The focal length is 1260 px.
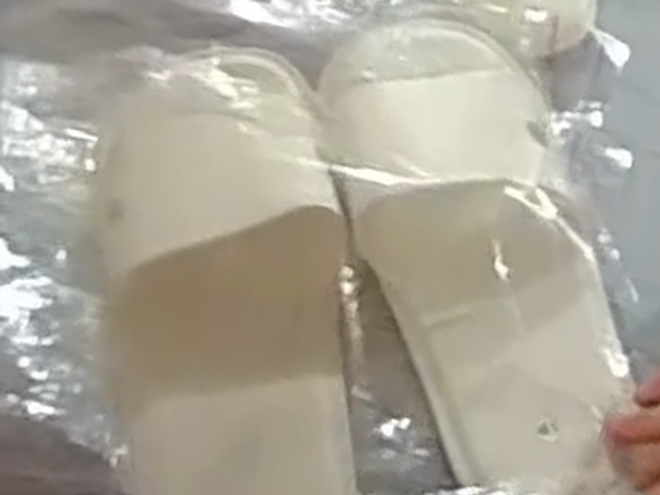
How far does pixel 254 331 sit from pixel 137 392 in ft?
0.193

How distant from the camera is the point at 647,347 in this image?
58.5 centimetres

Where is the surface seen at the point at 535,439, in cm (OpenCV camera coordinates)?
(9.1, 8.4, 55.4)

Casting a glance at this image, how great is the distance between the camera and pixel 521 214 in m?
0.590

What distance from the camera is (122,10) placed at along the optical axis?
0.705 metres

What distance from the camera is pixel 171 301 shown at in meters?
0.584

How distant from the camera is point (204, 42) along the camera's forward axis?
2.241ft

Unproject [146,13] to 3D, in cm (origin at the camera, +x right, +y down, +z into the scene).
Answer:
(-10.0, -12.9, 70.3)

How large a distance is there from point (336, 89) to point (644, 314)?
0.197 metres

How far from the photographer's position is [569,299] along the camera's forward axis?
0.580 m

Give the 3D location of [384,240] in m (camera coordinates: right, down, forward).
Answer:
(0.027, -0.004, 0.604)

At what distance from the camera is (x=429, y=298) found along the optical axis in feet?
1.937

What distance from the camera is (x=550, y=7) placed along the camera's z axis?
2.201 feet

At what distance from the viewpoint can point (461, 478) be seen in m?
0.556
